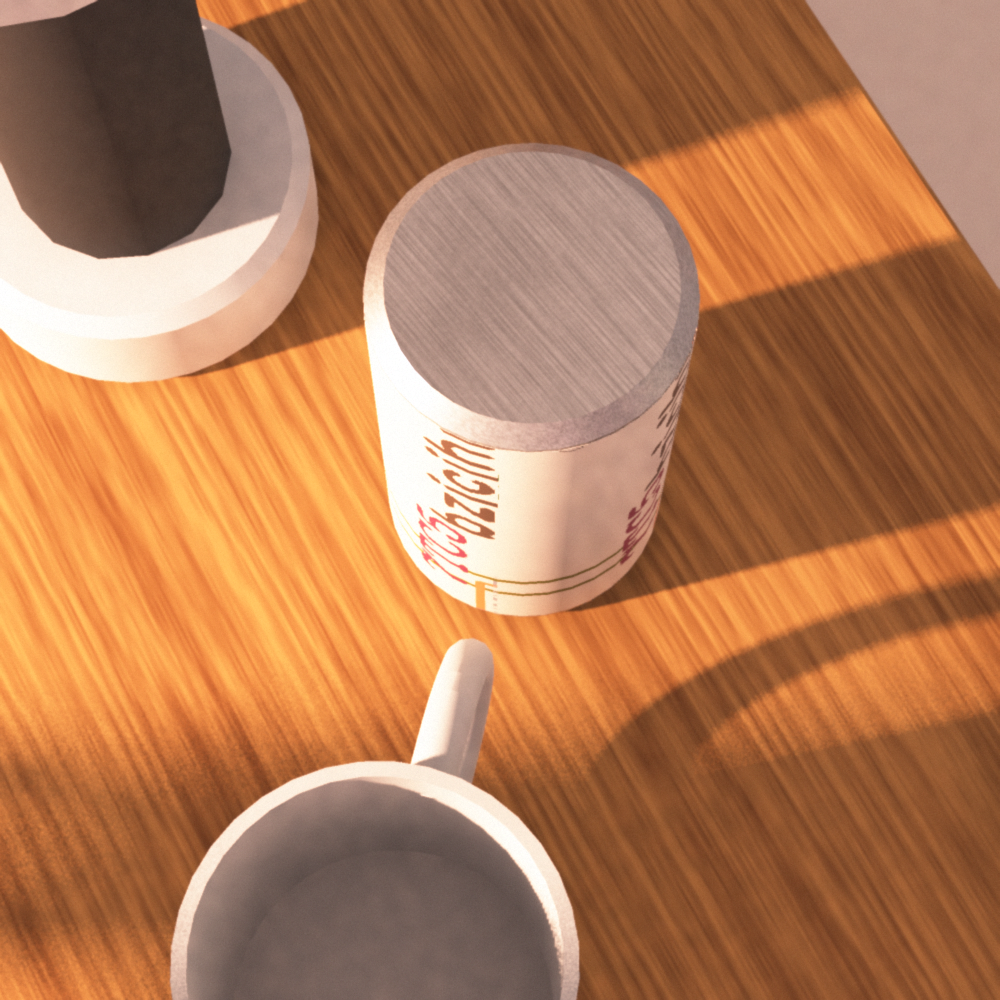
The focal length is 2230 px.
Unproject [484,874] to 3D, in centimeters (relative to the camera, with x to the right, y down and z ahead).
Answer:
(-0.4, 8.6, 50.9)

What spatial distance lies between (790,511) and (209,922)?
182 mm

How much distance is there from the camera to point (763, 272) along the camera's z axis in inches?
22.36

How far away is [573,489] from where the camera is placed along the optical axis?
1.478ft

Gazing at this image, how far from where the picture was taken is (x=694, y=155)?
57.9cm

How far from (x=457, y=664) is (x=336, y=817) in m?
0.04

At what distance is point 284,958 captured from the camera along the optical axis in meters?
0.51

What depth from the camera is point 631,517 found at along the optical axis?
19.40 inches

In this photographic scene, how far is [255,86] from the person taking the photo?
1.790 ft

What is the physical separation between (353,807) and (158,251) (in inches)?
5.87

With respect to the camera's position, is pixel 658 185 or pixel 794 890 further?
pixel 658 185

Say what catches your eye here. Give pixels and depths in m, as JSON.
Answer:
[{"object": "mug", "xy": [383, 880], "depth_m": 0.513}]

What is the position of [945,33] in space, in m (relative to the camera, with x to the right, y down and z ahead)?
(0.330, -0.345, 1.649)

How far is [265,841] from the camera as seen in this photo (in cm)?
45.5

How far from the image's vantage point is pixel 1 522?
0.55 meters

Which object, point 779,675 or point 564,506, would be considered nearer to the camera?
point 564,506

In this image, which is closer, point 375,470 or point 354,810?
point 354,810
